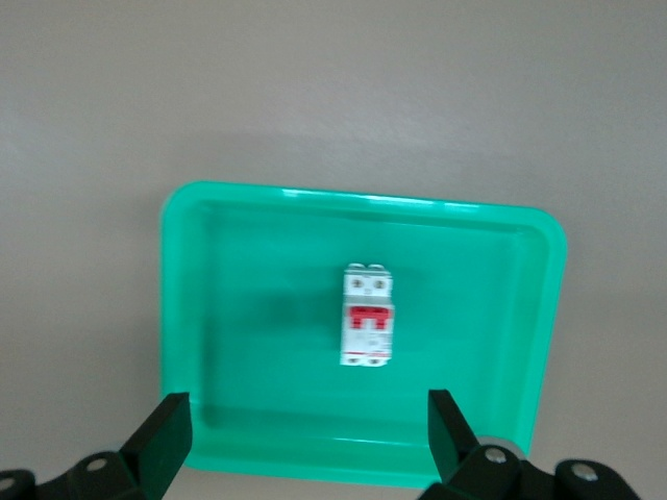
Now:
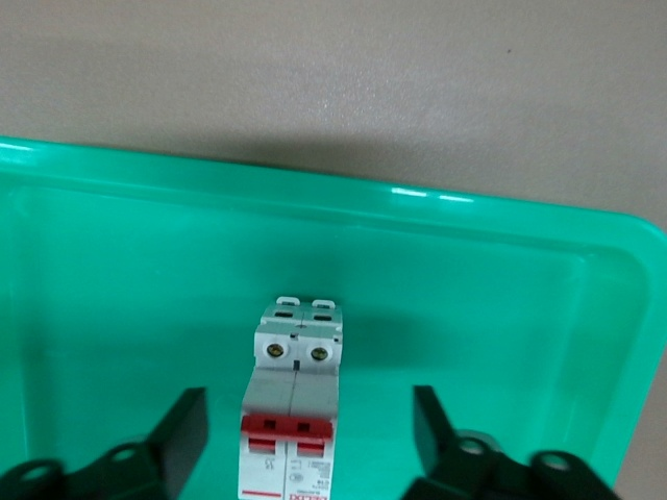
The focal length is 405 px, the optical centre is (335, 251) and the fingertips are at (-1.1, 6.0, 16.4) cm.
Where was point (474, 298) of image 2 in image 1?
[461, 260]
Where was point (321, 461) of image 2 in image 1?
[385, 333]
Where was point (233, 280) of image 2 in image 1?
[326, 254]
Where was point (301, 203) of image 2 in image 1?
[368, 209]
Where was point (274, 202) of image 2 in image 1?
[354, 208]
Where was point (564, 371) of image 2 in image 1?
[514, 300]
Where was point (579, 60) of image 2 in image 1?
[505, 131]
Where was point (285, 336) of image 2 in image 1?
[361, 276]
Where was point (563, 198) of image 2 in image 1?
[503, 201]
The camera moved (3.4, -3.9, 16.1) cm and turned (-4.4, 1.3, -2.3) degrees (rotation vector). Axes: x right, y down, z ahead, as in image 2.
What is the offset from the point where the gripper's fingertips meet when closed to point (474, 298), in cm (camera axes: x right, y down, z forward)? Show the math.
In image 1: (461, 260)
Lens distortion: small
With the camera's turn undone = (461, 260) rotated by (4.4, -1.3, 2.3) degrees = (451, 234)
Parallax in y = 234 − 298 = -64 px
Pixels from centre = 234 − 251 = -17 px
Depth = (focal length × move down − pixels from centre × move ahead) / parallax = (405 × (-3.9) − (-17) × 16.1) / (-64) = (-1579.5 − (-273.7)) / (-64) = -1305.8 / (-64) = 20.4 cm
Right of the camera = (x − centre x) × depth / focal length = (474 − 335) × 20.4 / 405 = 7.0 cm
Down from the camera = (y − centre y) × depth / focal length = (298 − 251) × 20.4 / 405 = 2.4 cm
Offset = (right, down, depth) − fingertips = (7.0, 2.4, 20.4) − (-1.1, 6.0, 16.4) = (8.1, -3.6, 4.0) cm
Between the fingers? no
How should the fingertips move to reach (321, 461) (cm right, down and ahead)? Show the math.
In image 1: (385, 333)
Lens distortion: small
With the camera's turn undone = (385, 333) rotated by (4.4, -1.3, 2.3) degrees = (372, 303)
Parallax in y = 303 − 461 = -158 px
Pixels from centre = 303 − 251 = 52 px
Depth = (focal length × move down − pixels from centre × move ahead) / parallax = (405 × (-3.9) − 52 × 16.1) / (-158) = (-1579.5 − 837.2) / (-158) = -2416.7 / (-158) = 15.3 cm
Right of the camera = (x − centre x) × depth / focal length = (321 − 335) × 15.3 / 405 = -0.5 cm
Down from the camera = (y − centre y) × depth / focal length = (461 − 251) × 15.3 / 405 = 7.9 cm
Offset = (right, down, depth) − fingertips = (-0.5, 7.9, 15.3) − (-1.1, 6.0, 16.4) = (0.6, 1.9, -1.1) cm
Between the fingers? no
